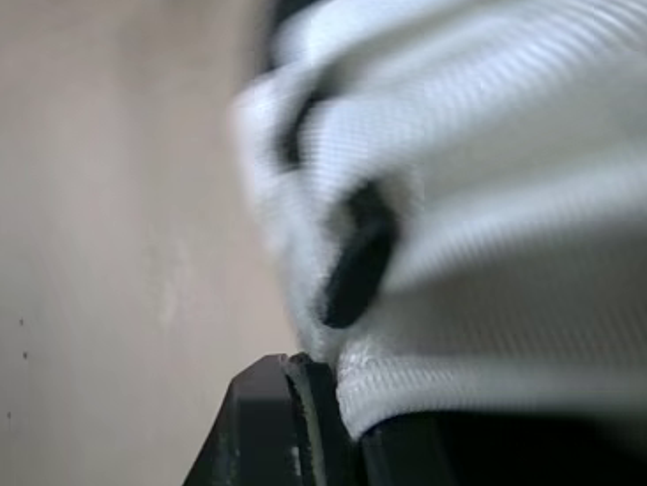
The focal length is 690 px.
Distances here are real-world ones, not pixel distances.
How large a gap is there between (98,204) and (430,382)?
0.14 meters

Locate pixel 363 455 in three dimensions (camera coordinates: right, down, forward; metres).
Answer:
(0.004, 0.019, 0.062)

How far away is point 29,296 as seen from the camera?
0.561 feet

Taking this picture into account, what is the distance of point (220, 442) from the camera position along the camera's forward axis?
0.06 meters

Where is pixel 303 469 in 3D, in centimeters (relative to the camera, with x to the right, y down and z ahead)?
(-0.2, 2.0, 6.1)

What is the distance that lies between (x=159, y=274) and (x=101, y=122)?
0.221ft

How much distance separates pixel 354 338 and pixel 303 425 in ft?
0.03

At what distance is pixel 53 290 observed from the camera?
16.8 cm

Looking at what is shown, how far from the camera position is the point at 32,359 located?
157 mm

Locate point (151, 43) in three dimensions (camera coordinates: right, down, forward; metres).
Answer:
(-0.052, -0.060, 0.212)

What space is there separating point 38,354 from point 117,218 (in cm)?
3.9

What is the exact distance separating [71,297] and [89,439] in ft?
0.13

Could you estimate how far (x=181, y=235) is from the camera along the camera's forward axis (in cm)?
16.1

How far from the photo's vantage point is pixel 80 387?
146mm

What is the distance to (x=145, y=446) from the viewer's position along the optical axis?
0.428 ft

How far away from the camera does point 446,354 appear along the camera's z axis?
0.223 ft

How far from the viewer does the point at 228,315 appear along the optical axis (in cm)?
14.1
